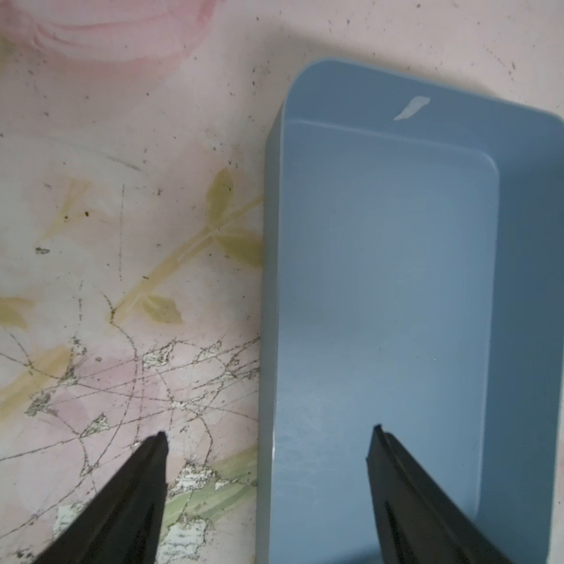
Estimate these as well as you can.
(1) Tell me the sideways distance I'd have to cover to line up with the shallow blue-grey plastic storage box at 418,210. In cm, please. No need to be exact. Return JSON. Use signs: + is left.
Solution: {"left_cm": -9}
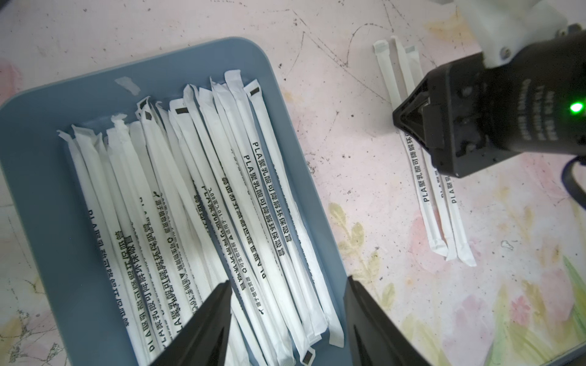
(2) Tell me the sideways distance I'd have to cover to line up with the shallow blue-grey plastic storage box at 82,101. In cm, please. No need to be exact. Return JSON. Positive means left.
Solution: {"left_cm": 15}
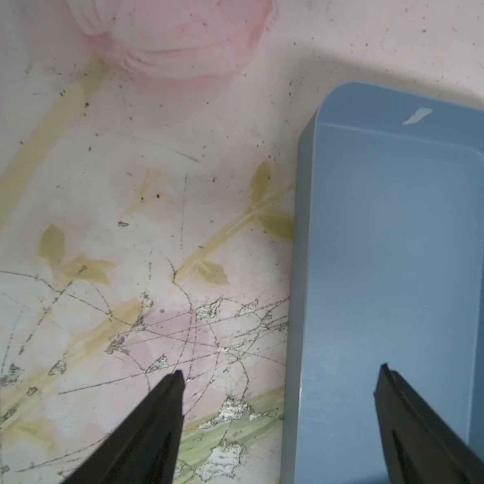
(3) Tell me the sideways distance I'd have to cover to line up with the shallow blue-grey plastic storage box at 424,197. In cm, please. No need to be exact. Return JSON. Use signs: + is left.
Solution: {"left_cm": -11}
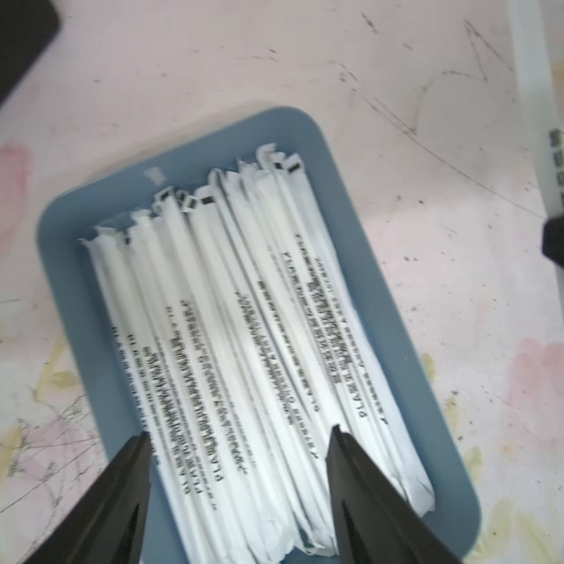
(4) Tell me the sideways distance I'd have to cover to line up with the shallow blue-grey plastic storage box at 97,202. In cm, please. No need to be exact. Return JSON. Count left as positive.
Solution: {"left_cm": 10}
